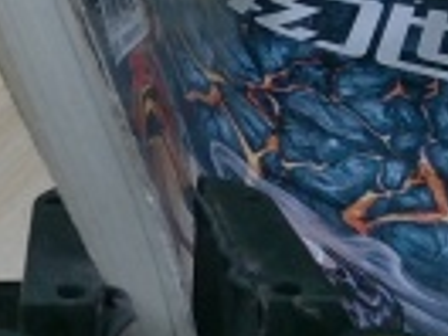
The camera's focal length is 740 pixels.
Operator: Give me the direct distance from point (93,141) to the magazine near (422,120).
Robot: About 0.191 m.
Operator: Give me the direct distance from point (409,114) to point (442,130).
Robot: About 0.012 m.
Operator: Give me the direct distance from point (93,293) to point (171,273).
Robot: About 0.011 m.
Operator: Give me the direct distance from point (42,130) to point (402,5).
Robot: About 0.252 m.
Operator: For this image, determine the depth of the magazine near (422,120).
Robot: 0.254 m or so.
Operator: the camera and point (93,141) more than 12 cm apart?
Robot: Nope
